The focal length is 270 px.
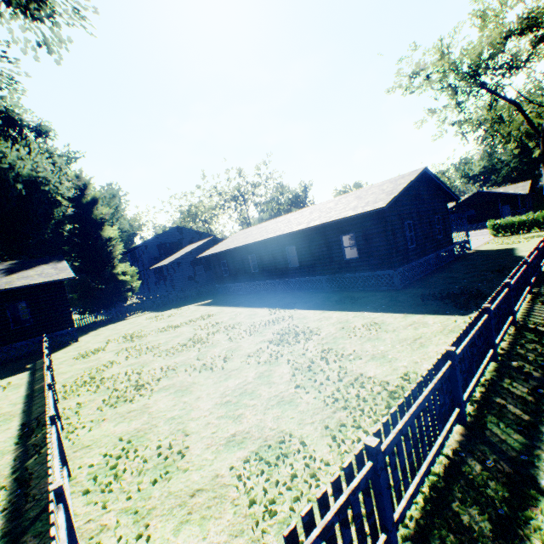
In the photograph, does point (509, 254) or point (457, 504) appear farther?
point (509, 254)

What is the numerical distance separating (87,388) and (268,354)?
628 centimetres

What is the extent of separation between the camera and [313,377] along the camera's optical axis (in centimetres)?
704

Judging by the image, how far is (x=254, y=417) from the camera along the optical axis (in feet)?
19.1

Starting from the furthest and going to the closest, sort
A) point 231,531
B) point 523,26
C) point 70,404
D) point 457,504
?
point 523,26 > point 70,404 > point 231,531 > point 457,504

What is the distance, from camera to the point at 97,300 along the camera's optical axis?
27109 millimetres

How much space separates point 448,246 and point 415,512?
2147 cm

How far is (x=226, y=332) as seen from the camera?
13.3 metres

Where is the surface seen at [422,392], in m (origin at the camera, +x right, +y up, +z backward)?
(2.05, -1.63, -3.70)

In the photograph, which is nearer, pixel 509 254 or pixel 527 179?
pixel 509 254

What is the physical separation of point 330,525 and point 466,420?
3.45 metres

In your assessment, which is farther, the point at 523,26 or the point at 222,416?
the point at 523,26

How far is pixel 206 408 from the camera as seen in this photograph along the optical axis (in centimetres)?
661

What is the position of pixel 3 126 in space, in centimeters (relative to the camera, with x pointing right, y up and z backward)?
(-3207, 1743, -3253)

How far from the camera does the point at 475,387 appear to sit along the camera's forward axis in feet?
17.1

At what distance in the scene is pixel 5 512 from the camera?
15.1 feet

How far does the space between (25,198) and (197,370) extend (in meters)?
32.6

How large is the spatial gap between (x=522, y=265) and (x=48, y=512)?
46.1 ft

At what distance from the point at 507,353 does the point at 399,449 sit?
16.6 ft

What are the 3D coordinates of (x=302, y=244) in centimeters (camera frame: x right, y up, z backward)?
(217, 199, -1958)

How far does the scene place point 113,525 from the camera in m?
3.91

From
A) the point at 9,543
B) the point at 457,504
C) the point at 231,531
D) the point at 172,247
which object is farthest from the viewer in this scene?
the point at 172,247

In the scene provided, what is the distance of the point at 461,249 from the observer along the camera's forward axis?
2281 cm
